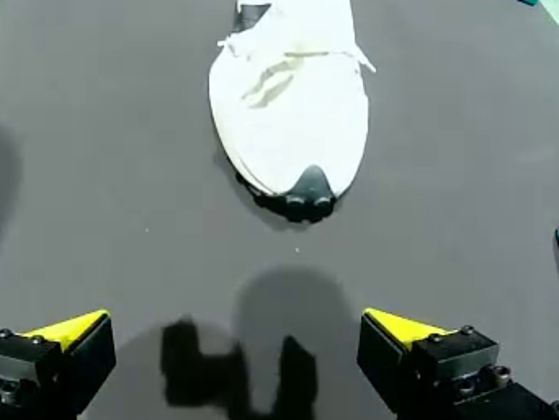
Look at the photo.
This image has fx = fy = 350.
point <187, 51> observed depth: 0.28 m
depth order point <345, 366> vs point <139, 142> - farther: Point <139, 142>
3D dist point <345, 366> to point <129, 239>: 0.16 m
viewer distance to point <121, 226>: 0.21 m
